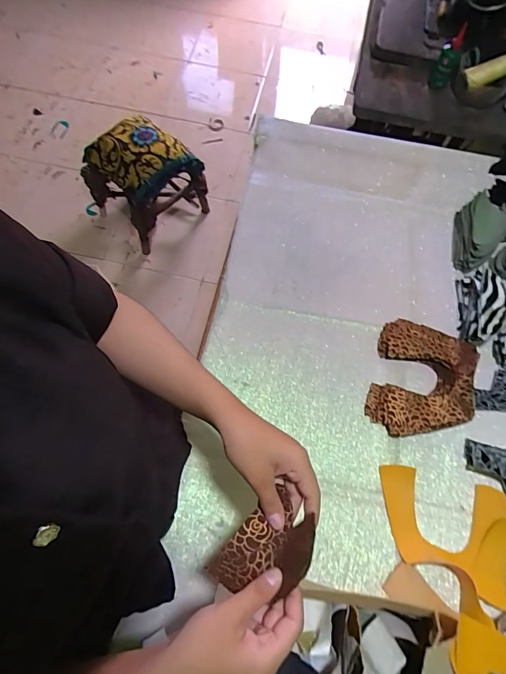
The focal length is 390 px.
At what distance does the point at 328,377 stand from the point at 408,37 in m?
0.874

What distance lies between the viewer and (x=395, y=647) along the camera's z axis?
0.413 meters

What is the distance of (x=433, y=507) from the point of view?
1.794 feet

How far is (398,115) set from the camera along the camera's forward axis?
0.867 m

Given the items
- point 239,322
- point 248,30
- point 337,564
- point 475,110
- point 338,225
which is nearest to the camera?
point 337,564

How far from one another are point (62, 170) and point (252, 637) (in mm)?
1965

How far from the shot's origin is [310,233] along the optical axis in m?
0.723

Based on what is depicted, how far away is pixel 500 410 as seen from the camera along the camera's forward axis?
0.595 metres

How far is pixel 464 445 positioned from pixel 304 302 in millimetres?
328

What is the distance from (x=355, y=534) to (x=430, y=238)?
527 millimetres

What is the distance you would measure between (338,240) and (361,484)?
0.427 m

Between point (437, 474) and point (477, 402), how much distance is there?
12.7cm

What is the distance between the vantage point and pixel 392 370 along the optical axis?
0.615 meters

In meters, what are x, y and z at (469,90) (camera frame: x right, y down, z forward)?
(0.478, -0.545, 0.851)

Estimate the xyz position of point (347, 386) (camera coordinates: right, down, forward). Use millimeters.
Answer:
(147, 78, 602)

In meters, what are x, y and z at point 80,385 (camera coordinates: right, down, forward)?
(-0.115, 0.032, 0.258)

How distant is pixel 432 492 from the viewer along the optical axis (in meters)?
0.552

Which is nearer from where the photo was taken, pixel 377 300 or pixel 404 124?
pixel 377 300

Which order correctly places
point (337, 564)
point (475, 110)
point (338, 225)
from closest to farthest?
point (337, 564) < point (338, 225) < point (475, 110)

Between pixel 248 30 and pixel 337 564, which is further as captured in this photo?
pixel 248 30

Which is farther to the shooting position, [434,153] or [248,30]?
[248,30]

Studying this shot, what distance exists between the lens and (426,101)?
0.899 m

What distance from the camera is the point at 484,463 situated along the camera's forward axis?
53.8 centimetres
